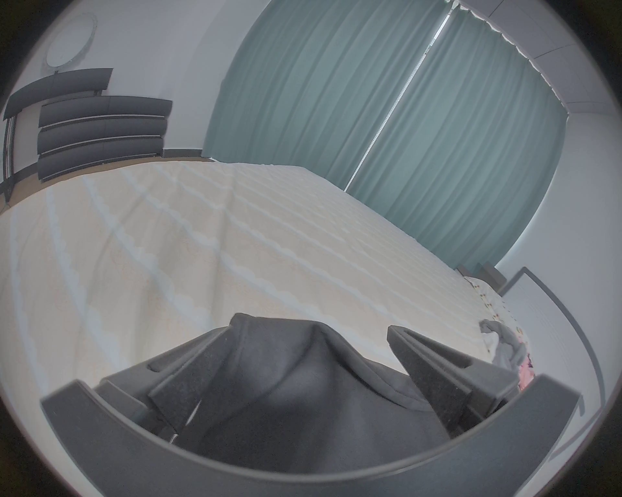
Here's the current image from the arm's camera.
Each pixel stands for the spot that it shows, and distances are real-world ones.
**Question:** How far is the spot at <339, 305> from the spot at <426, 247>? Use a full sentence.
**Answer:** The distance from the spot at <339, 305> to the spot at <426, 247> is 151.8 cm.

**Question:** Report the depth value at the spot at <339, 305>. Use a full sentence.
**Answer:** The estimated depth of the spot at <339, 305> from the camera is 21.2 cm.

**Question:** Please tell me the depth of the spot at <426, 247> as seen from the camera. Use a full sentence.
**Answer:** In camera coordinates, the spot at <426, 247> has a depth of 133.9 cm.

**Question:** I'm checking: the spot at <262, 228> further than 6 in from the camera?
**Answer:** Yes.

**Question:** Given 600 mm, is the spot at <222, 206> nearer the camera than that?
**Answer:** Yes.

